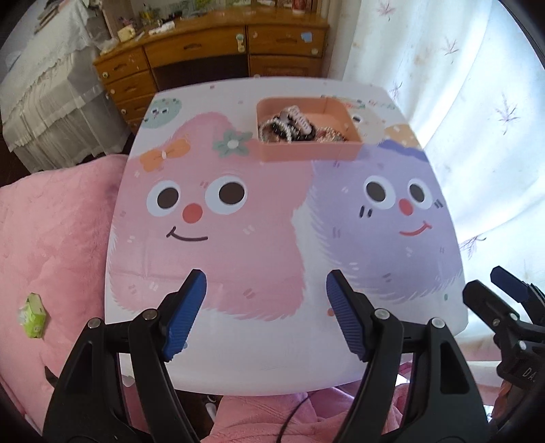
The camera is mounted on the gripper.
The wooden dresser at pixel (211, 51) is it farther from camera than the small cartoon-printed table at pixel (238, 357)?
yes
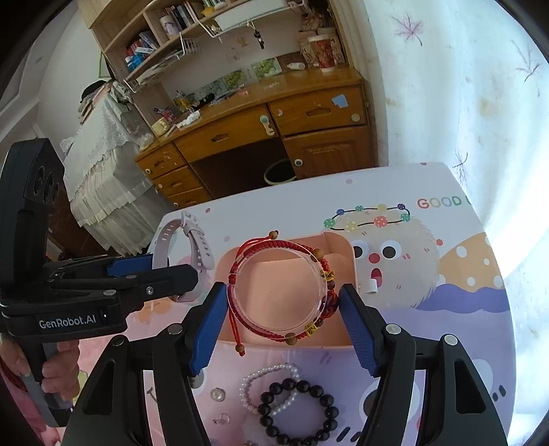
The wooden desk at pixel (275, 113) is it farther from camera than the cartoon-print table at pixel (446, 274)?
yes
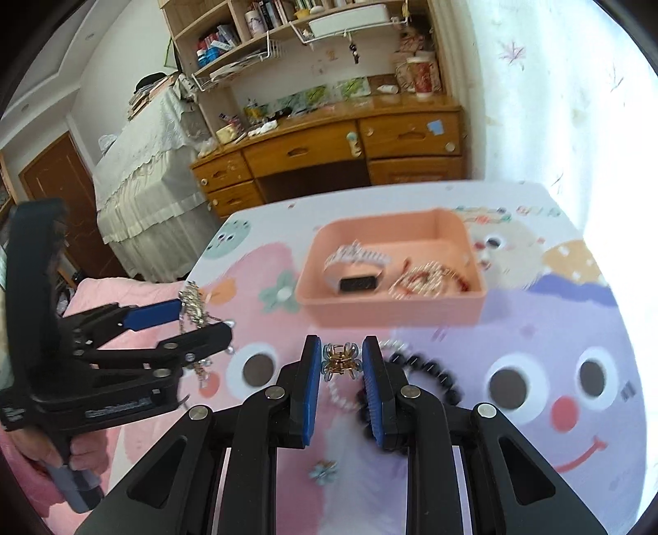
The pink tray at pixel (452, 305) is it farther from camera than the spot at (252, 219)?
no
